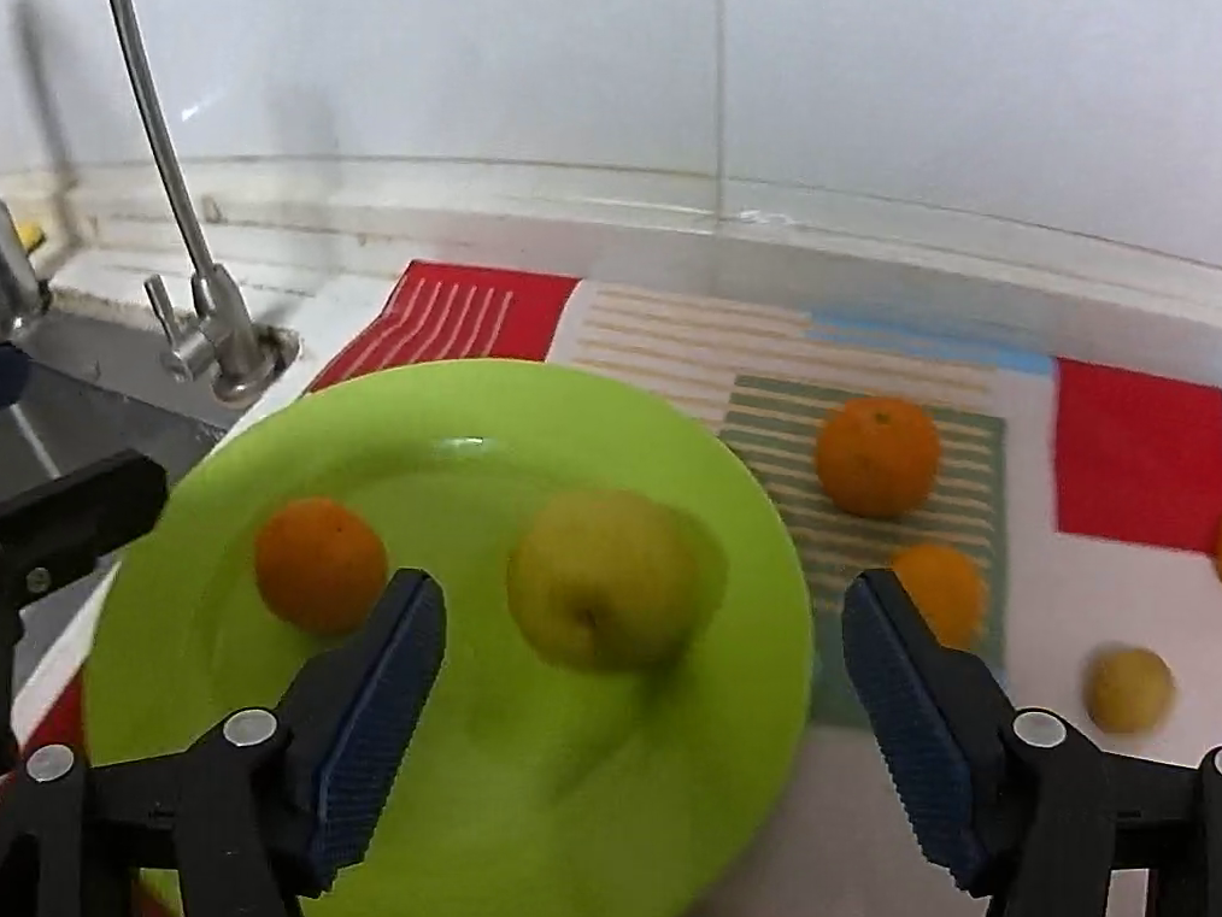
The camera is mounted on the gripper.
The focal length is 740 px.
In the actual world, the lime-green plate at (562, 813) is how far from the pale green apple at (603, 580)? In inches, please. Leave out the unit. 2.4
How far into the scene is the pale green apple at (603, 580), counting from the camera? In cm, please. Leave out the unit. 17.2
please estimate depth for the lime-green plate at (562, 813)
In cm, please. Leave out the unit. 15.9
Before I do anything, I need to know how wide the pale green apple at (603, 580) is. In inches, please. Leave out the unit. 1.9
